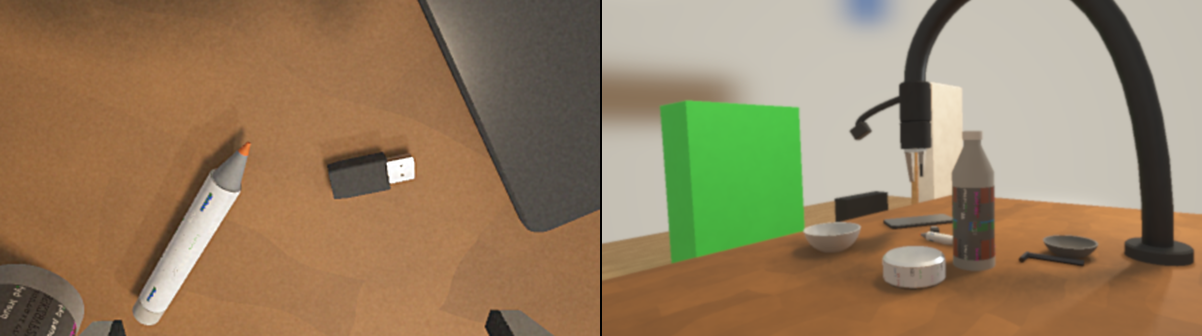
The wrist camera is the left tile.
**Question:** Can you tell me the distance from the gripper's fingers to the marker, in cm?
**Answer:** Approx. 11.9 cm.

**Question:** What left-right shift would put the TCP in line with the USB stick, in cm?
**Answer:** Right: 4.1 cm.

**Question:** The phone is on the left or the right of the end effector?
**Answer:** Right.

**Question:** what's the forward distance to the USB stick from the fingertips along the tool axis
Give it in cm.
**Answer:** Approx. 10.5 cm.

